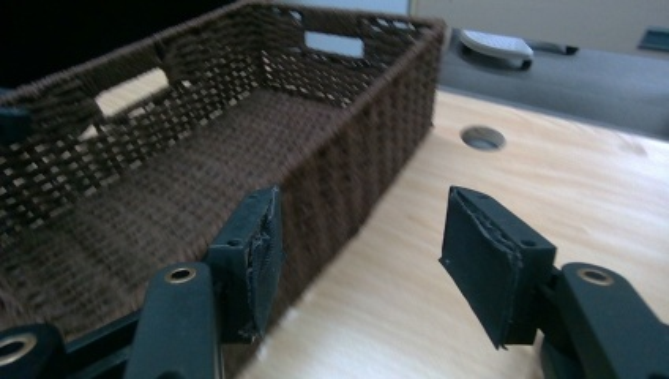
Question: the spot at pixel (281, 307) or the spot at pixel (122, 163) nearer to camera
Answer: The spot at pixel (281, 307)

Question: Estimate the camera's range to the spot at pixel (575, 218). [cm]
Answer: 30.8 centimetres

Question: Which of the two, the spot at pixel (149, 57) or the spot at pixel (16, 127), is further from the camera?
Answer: The spot at pixel (149, 57)

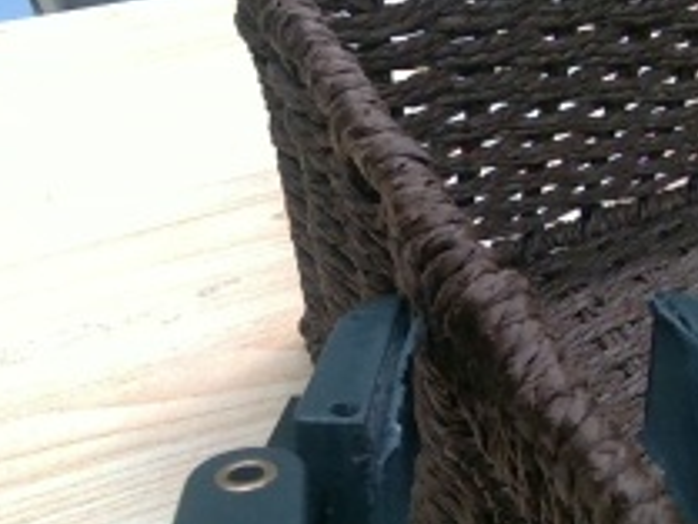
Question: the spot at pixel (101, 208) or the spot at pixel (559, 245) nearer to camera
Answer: The spot at pixel (559, 245)

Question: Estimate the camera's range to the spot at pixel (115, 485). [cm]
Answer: 20.3 centimetres

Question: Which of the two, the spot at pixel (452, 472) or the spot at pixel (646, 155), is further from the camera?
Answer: The spot at pixel (646, 155)

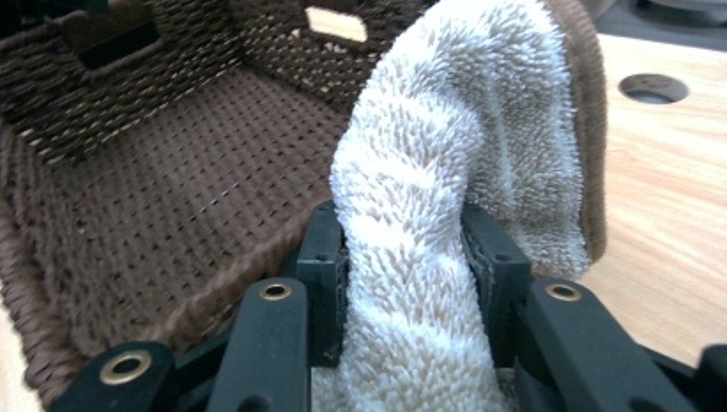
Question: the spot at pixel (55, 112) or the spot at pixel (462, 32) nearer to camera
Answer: The spot at pixel (462, 32)

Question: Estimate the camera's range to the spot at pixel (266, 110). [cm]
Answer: 38.7 centimetres

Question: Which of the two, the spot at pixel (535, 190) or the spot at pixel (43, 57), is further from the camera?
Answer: The spot at pixel (43, 57)

